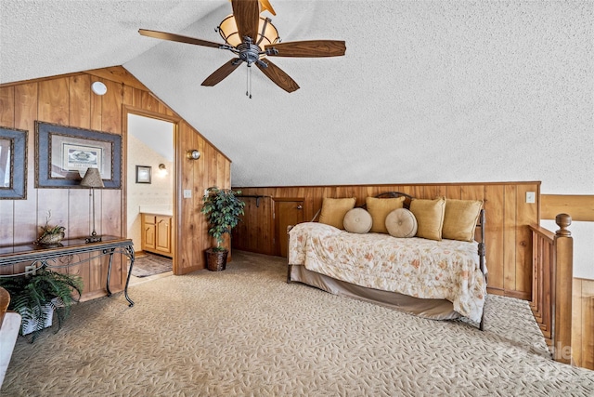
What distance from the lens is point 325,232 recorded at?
311cm

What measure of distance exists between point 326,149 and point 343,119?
571mm

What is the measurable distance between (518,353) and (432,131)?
1.95 m

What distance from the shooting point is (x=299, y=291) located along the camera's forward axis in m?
3.06

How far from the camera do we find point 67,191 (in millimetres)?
2691

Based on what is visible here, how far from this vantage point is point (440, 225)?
2.90 meters

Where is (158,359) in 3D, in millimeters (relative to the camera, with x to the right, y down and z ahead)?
(-935, 1082, 1806)

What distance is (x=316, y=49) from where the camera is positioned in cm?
170

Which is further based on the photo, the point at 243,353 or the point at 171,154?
the point at 171,154

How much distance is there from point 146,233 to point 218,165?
1933mm

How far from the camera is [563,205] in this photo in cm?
275

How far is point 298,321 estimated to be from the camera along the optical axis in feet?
7.70

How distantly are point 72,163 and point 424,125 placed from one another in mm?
3573

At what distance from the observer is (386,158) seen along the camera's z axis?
3.21 meters

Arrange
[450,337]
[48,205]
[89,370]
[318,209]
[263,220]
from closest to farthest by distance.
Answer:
[89,370] < [450,337] < [48,205] < [318,209] < [263,220]

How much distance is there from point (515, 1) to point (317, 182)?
2.83 m

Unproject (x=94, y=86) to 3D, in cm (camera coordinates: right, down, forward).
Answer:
(-214, -119, 283)

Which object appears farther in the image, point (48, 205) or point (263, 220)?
point (263, 220)

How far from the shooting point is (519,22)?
1769 mm

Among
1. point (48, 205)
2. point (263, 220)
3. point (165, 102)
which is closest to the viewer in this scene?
point (48, 205)

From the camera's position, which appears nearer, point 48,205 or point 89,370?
point 89,370

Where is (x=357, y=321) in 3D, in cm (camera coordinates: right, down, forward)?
(53, 108, 236)

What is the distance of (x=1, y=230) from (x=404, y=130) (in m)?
3.81
